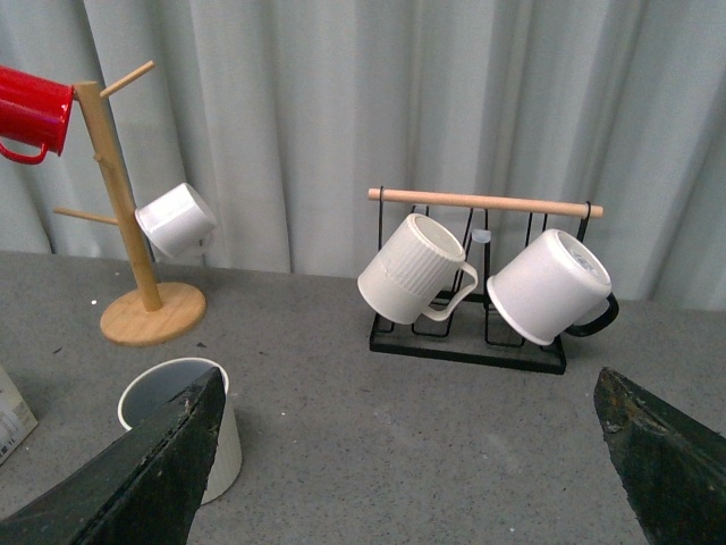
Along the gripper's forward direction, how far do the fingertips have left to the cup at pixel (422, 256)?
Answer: Approximately 12.7 inches
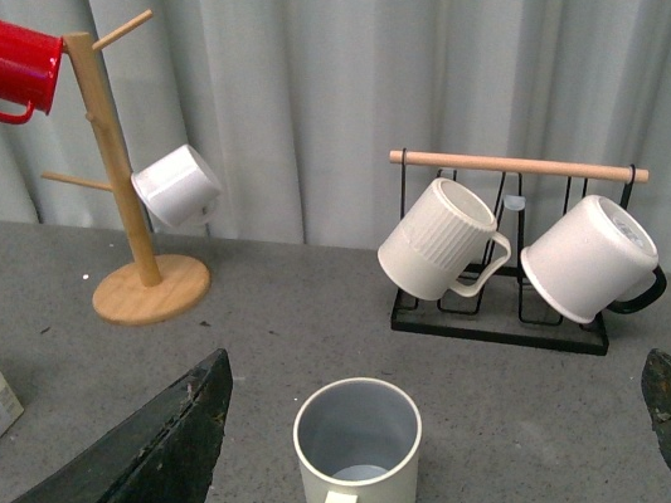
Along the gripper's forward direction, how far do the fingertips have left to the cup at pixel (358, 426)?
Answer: Approximately 7.3 inches
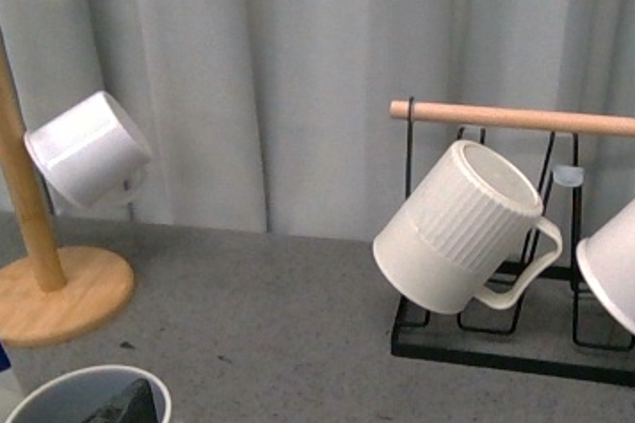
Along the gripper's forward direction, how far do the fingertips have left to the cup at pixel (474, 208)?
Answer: Approximately 12.7 inches
